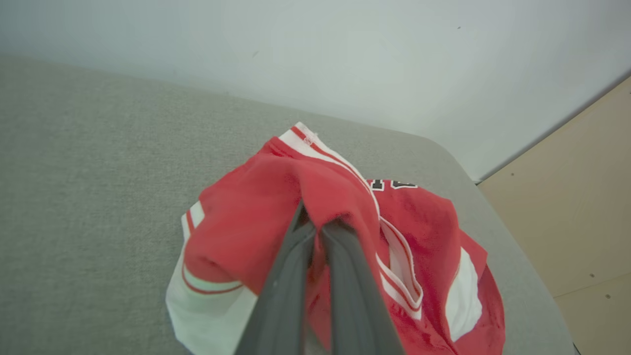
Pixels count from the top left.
Seen from the camera, pixel (584, 202) lies at a depth of 845 millimetres.
In the real scene, pixel (139, 323) and pixel (536, 59) are separated by 959 millimetres, point to point.
From the camera's viewpoint, the closer of pixel (96, 99) and pixel (426, 145) is pixel (96, 99).
The actual distance between pixel (584, 202) and pixel (426, 145) is close to 818 millimetres.
The Euclidean distance from pixel (96, 99) to pixel (146, 163) measures 93 millimetres.
Pixel (536, 59) sits deeper in the scene than pixel (146, 163), by 435 millimetres.
From the viewpoint of this photo, pixel (139, 323) is 135 millimetres away.
The z-distance from the camera to pixel (151, 85) is 271 millimetres.
